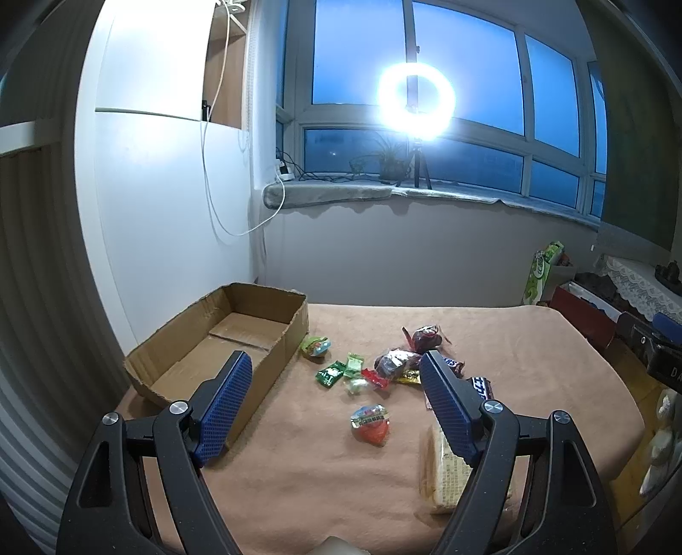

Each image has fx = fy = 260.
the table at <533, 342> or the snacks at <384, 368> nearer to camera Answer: The snacks are closer.
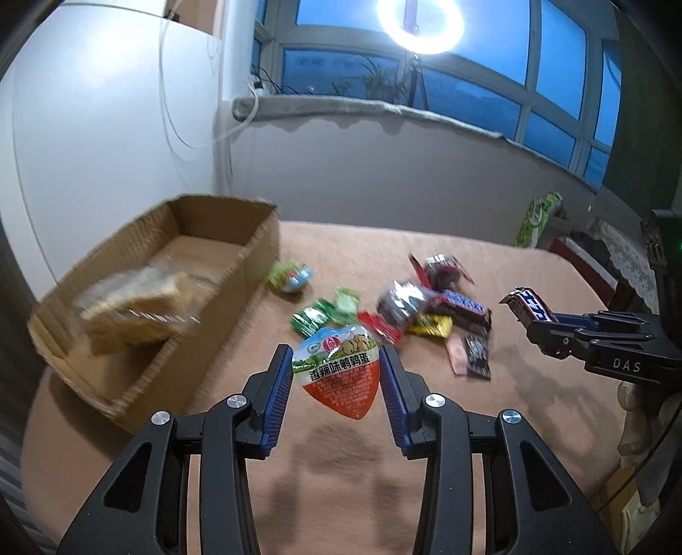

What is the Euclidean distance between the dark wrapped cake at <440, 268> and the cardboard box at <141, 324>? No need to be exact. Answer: About 28 cm.
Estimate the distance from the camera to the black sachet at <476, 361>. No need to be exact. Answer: The depth is 20 cm.
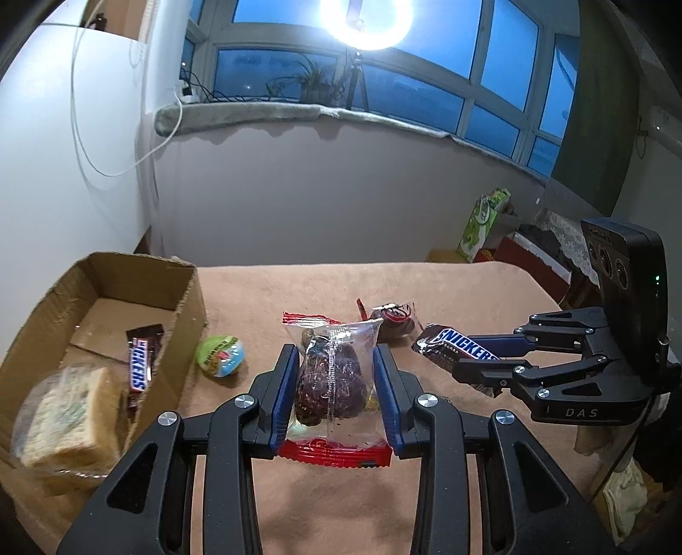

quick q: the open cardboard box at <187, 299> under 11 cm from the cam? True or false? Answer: false
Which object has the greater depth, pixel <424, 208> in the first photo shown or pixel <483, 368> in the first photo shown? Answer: The more distant is pixel <424, 208> in the first photo shown.
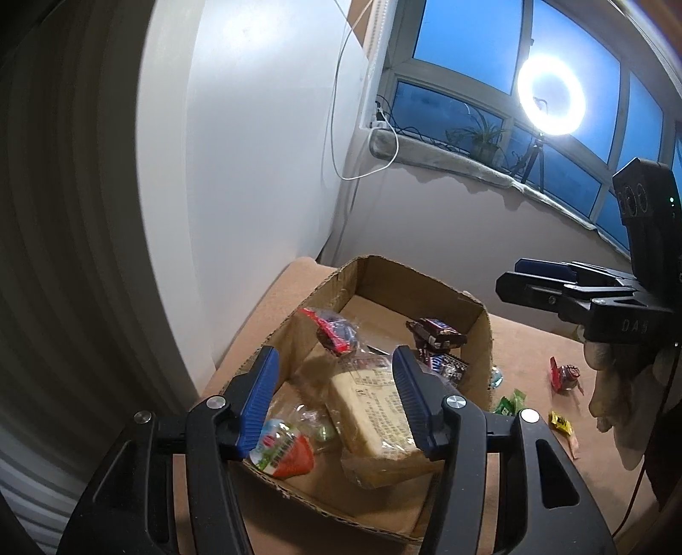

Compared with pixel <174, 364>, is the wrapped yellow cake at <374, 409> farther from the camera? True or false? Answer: false
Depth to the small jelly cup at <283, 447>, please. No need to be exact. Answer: About 15 cm from the camera.
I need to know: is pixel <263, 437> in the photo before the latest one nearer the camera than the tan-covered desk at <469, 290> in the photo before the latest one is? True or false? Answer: true
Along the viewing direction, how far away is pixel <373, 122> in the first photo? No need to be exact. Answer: Pixel <373, 122> in the first photo sits about 132 cm away.
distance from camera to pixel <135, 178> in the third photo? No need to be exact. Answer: It's 46 cm away.
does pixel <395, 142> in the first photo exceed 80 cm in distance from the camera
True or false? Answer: true
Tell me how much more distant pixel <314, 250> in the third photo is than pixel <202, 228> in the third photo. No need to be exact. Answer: Looks like 15 cm.
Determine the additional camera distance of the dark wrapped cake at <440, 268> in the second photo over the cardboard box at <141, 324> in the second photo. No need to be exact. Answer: It's 15 cm farther away.
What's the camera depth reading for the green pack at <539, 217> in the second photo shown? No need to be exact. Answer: Depth: 74 cm.
